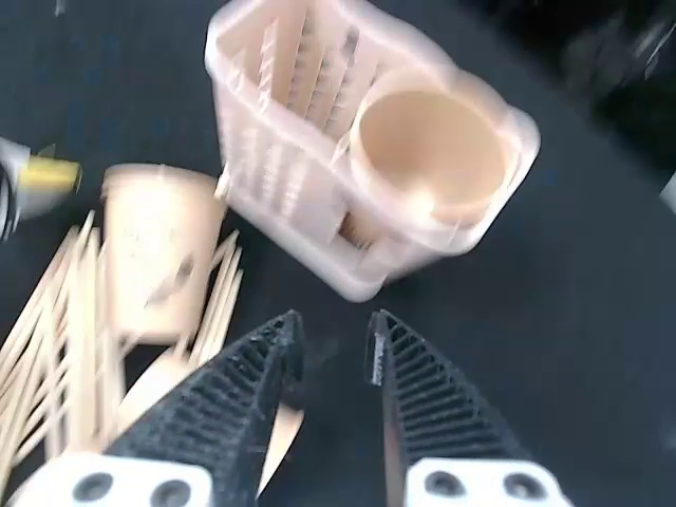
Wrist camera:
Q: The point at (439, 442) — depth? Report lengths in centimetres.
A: 8.7 centimetres
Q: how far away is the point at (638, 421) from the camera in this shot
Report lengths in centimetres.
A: 36.1 centimetres
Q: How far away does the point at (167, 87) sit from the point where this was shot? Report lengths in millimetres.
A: 348 millimetres
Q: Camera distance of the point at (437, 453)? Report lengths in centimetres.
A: 8.5 centimetres
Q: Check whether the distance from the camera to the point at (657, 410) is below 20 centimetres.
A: Nope
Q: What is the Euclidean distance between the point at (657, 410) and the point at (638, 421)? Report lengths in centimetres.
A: 2.0 centimetres
